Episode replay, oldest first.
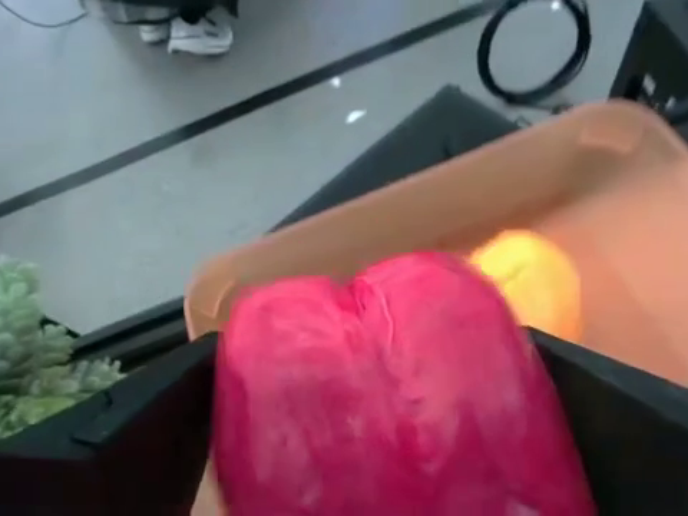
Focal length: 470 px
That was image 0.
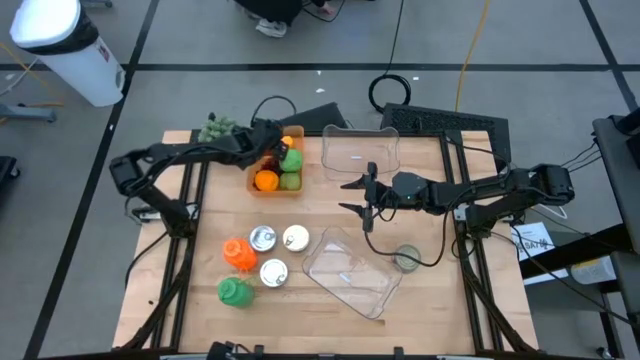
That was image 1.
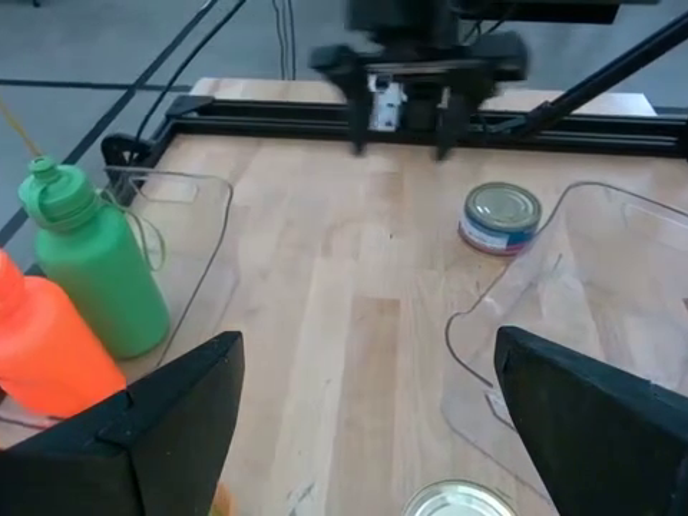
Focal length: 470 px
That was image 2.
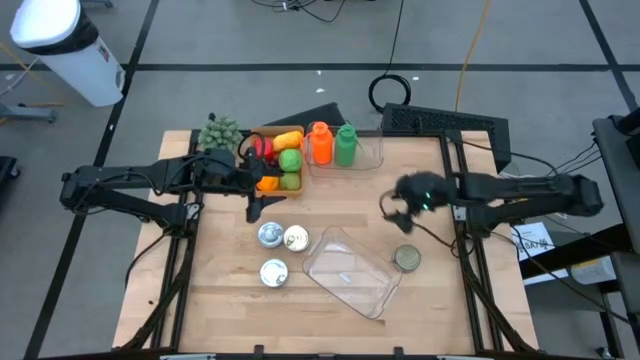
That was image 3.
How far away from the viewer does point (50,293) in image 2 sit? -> Close to 12.1 inches.
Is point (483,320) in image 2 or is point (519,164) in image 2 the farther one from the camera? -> Point (519,164) in image 2 is more distant.
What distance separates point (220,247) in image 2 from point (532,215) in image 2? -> Roughly 13.5 inches in a straight line.
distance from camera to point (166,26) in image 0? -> Depth: 69.1 inches.
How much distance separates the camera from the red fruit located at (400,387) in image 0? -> 3.1 inches, roughly.
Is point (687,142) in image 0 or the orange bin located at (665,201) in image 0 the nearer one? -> The closer one is the orange bin located at (665,201) in image 0.
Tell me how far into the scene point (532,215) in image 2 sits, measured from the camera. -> The depth is 19.6 inches.
